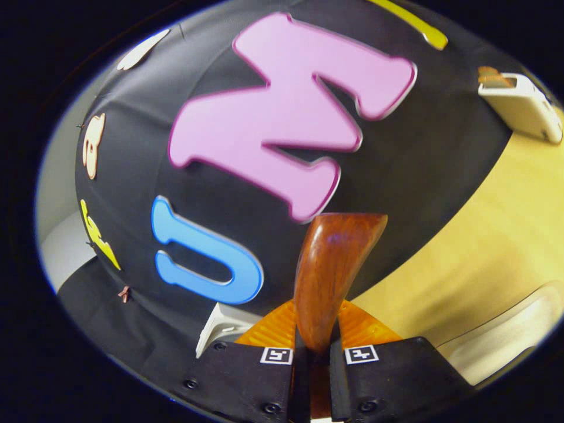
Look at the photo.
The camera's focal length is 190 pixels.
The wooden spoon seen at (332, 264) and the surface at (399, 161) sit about 0.289 m from each other.
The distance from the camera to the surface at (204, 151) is 0.275 m.
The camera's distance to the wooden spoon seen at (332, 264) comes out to 0.068 m.
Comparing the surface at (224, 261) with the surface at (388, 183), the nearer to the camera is the surface at (388, 183).
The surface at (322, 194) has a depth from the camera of 0.294 m.
